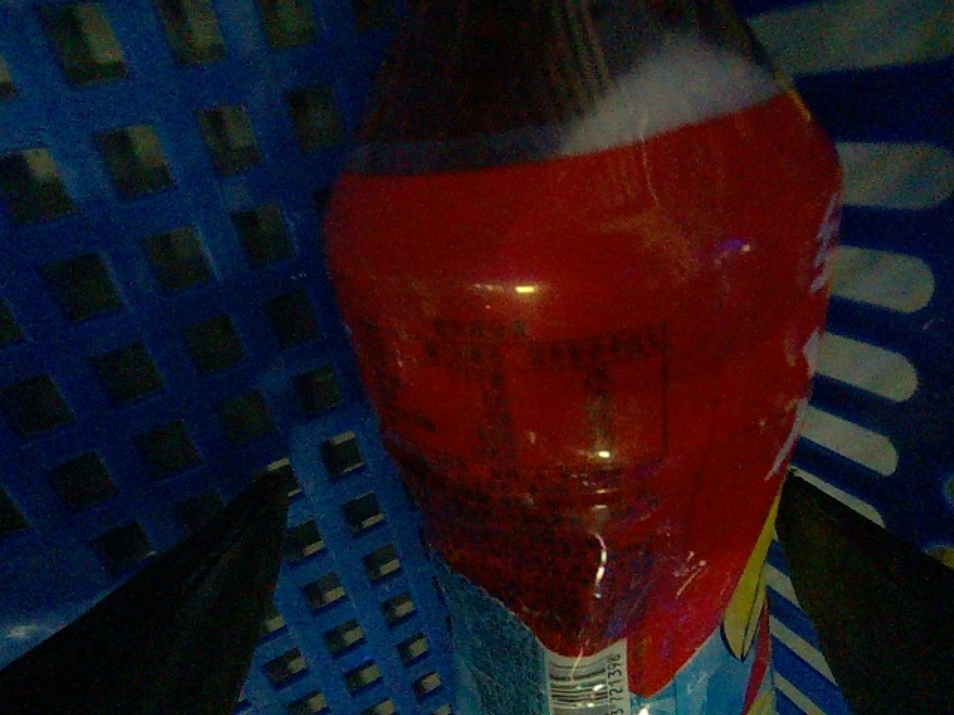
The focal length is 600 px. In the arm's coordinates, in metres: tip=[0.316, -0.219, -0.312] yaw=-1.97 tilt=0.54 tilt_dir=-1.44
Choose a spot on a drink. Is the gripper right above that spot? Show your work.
Drink: at (580, 371)
Spot straight below the gripper: (524, 497)
Error right in the image ≈ -0.013 m, after correcting for the viewing angle (in raw pixels, the point is right of the landing spot)
Error up in the image ≈ 0.031 m
Image right, in the arm's axes = (cos(yaw), sin(yaw)) = (cos(-1.97), sin(-1.97)) = (-0.389, -0.921)
Image up, in the arm's axes = (-sin(yaw), cos(yaw)) = (0.921, -0.389)
Move = error right · image right + error up · image up = -0.013 · (-0.389, -0.921) + 0.031 · (0.921, -0.389) = (0.034, 0.000) m
Target = tip + move = (0.316, -0.219) + (0.034, 0.000) = (0.350, -0.219) m
Length of the move = √(0.034² + 0.000²) = 0.034 m
Lined up (within 0.02 m)? 0.034 ≥ 0.02, so no
